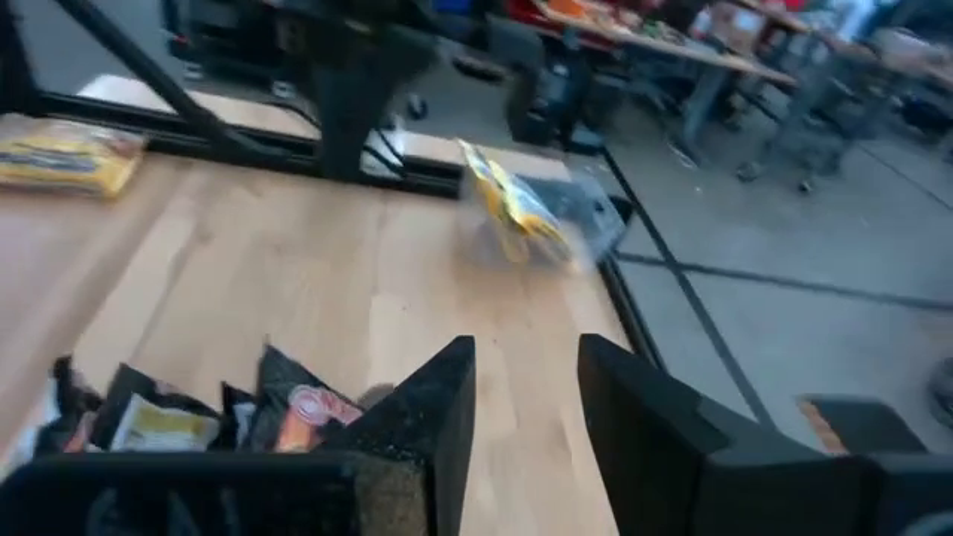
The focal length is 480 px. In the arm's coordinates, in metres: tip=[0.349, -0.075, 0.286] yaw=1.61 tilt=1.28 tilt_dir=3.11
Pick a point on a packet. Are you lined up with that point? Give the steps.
Packet: pixel (303, 410)
Going straight down, the gripper lands: below the picture
Error right in the picture ≈ -0.071 m
Error up in the picture ≈ 0.086 m
Picture right, in the arm's axes = (cos(yaw), sin(yaw)) = (cos(1.61), sin(1.61)) = (-0.039, 0.999)
Picture up, in the arm's axes = (-sin(yaw), cos(yaw)) = (-0.999, -0.039)
Move = error right · picture right + error up · picture up = -0.071 · (-0.039, 0.999) + 0.086 · (-0.999, -0.039) = (-0.083, -0.074) m
Target = tip + move = (0.349, -0.075) + (-0.083, -0.074) = (0.266, -0.149) m
Distance to move = √((-0.083)² + (-0.074)²) = 0.111 m
Lined up (within 0.02 m)? 0.111 ≥ 0.02, so no
